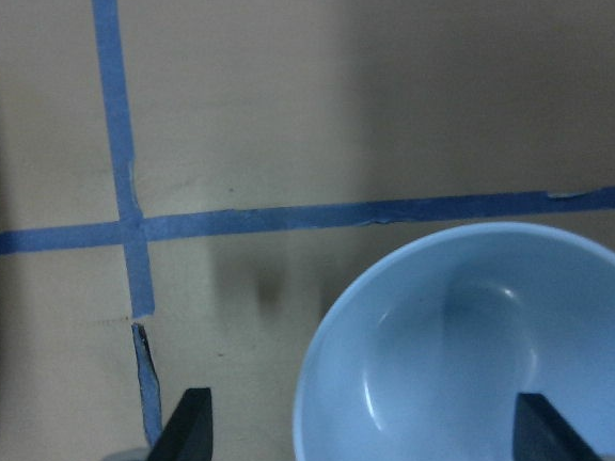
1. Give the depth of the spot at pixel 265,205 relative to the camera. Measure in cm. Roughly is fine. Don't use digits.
twenty-one centimetres
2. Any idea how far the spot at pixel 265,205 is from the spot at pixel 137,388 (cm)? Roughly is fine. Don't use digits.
ten centimetres
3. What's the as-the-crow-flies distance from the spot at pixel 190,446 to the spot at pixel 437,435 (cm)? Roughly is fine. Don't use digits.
thirteen centimetres
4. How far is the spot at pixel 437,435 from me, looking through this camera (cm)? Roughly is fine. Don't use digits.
twenty-one centimetres
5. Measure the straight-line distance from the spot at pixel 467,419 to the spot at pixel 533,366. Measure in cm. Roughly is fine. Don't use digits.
four centimetres
